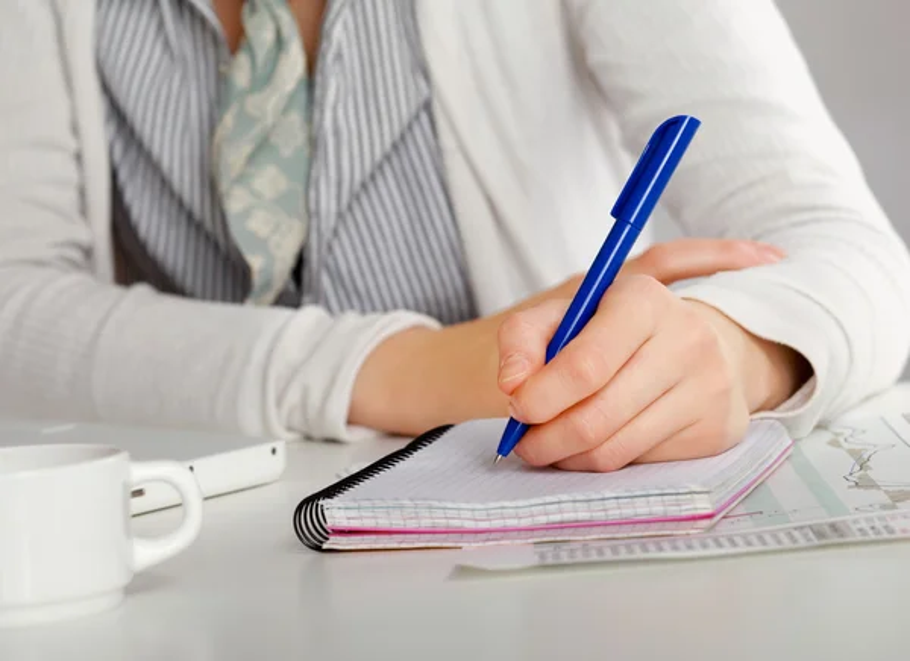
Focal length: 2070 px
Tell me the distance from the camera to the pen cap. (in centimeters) Approximately 75.5cm.
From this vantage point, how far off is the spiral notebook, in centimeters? Approximately 72.8cm.
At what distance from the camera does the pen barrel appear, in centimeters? Approximately 77.1cm.
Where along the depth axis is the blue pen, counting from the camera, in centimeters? Approximately 75.9cm.
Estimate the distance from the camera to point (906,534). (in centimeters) Approximately 69.2cm.
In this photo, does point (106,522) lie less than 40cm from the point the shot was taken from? No.
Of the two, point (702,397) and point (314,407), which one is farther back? Point (314,407).
